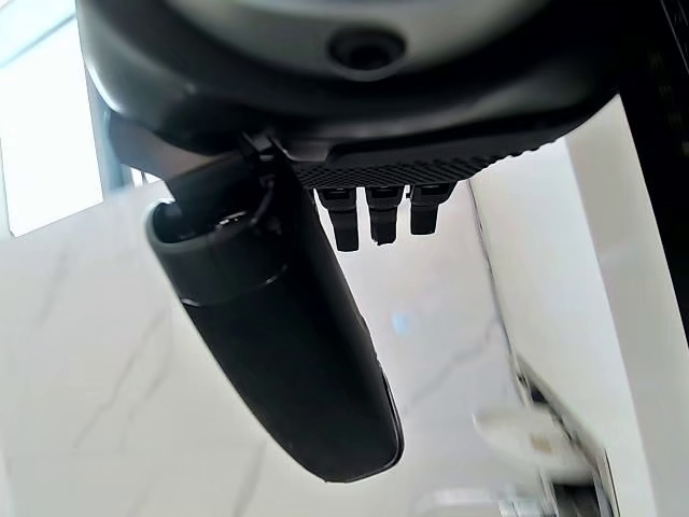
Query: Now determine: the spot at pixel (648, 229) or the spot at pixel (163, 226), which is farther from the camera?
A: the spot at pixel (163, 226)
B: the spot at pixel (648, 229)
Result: B
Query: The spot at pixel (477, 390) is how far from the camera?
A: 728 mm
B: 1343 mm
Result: A
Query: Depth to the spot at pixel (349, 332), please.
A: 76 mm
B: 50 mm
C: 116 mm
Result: A
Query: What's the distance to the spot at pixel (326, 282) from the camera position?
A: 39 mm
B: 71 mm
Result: B
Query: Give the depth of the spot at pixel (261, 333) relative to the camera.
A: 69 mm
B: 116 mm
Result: A
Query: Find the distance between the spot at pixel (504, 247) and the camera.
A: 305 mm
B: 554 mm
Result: B
